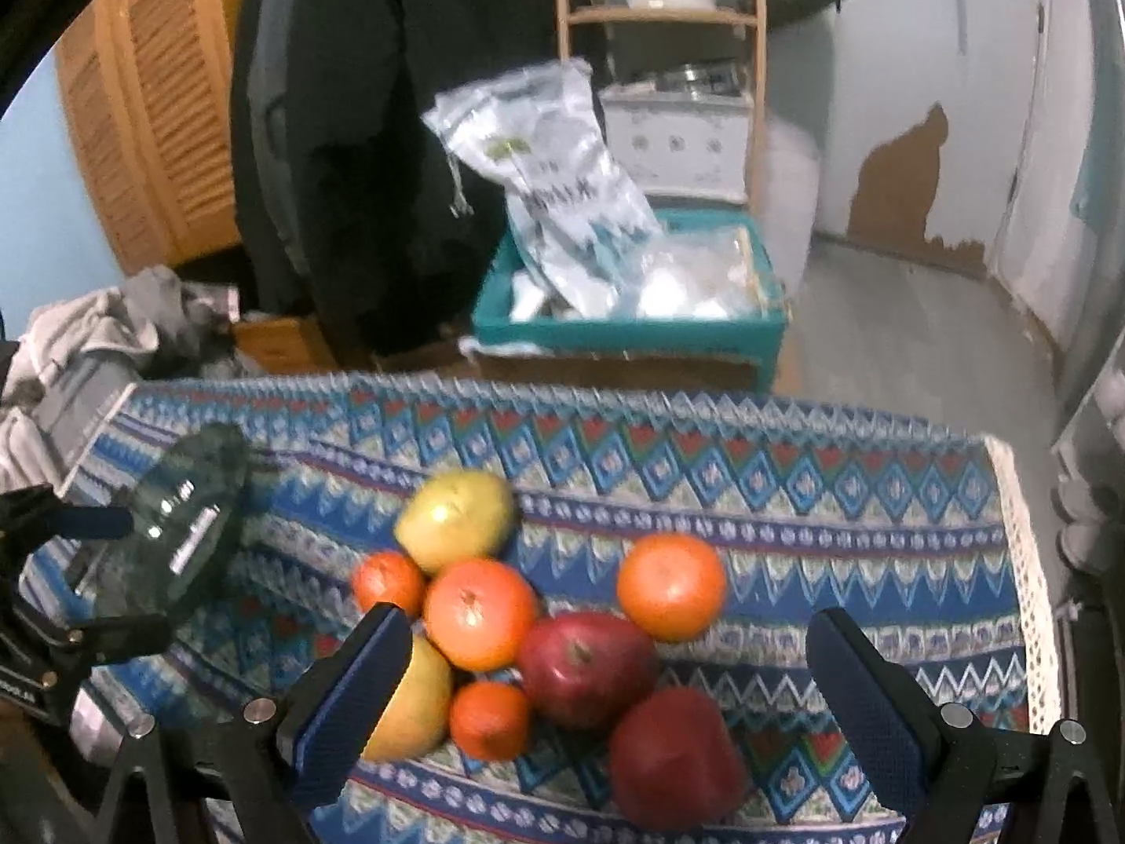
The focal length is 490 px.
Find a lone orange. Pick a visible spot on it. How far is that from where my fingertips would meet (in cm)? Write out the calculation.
Where the fingertips would meet: pixel (611, 609), depth ≈ 12.9 cm
Lone orange: pixel (672, 585), depth ≈ 25.7 cm
Forward = object depth - fingertip depth = 25.7 - 12.9 = 12.8 cm
Right of the fingertips ≈ 3.4 cm
Down from the fingertips ≈ 2.3 cm
Straight-line distance = √(forward² + right² + down²) = √(12.8² + 3.4² + 2.3²) = 13.4 cm
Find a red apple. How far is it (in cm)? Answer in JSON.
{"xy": [676, 758], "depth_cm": 18.2}
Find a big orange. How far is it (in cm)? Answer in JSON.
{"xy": [481, 614], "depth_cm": 24.9}
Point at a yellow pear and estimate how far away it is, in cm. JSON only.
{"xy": [409, 710], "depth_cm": 21.1}
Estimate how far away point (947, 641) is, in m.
0.250
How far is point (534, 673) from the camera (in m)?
0.231
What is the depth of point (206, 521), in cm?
35.6
